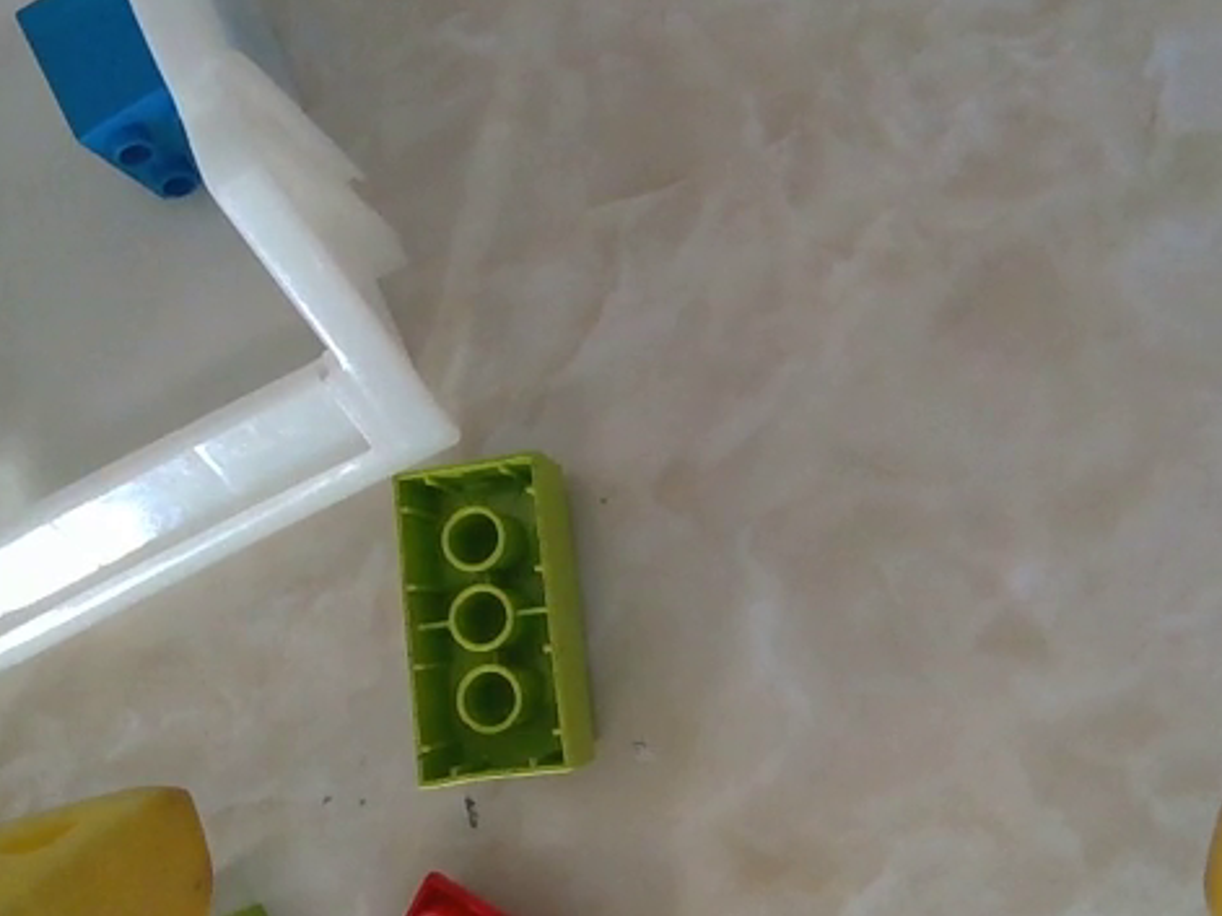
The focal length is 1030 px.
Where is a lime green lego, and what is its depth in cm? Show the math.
Position in the image: (491, 600)
Opposite edges: (408, 627), (579, 610)
Size in pixels = sqrt((579 - 408)^2 + (627 - 610)^2) = 172 px
Real size ≈ 3.5 cm
Depth = focal length * real size / size in pixels = 1030 * 3.5 / 172 = 21.0 cm
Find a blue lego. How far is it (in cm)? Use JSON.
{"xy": [84, 29], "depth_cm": 22.8}
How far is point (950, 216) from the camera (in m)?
0.229
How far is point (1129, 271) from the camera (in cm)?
22.2
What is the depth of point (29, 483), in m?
0.244
